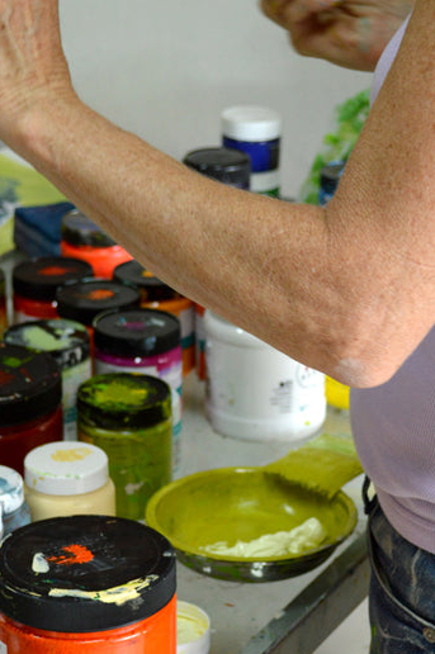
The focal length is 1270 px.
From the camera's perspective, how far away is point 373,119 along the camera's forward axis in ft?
1.95

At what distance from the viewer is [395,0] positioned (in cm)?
102

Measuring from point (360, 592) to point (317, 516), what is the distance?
0.26 feet

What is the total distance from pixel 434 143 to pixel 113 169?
0.20 meters

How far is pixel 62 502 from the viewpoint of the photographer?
2.96 feet

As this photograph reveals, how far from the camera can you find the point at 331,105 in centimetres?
183

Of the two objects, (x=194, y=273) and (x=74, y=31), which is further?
(x=74, y=31)

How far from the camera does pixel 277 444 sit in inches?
47.6

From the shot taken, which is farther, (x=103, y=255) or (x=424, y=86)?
(x=103, y=255)

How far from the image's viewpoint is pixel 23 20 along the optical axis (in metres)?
0.74

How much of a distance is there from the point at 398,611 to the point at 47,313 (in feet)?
1.98

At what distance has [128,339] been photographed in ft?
3.64

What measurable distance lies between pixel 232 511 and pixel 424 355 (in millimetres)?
396

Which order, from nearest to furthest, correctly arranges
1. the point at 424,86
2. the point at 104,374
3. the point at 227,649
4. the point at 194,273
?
1. the point at 424,86
2. the point at 194,273
3. the point at 227,649
4. the point at 104,374

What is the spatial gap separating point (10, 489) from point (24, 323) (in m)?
0.32

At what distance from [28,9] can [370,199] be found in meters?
0.27

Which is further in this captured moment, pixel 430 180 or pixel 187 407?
pixel 187 407

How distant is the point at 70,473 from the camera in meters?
0.90

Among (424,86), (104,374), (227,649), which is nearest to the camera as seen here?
(424,86)

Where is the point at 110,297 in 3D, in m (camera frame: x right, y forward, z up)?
(-0.10, 1.24, 0.03)

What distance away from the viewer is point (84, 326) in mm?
1210

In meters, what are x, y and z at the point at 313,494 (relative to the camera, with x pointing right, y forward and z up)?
(0.08, 1.10, -0.15)

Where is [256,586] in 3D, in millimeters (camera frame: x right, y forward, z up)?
(31, 994, -204)
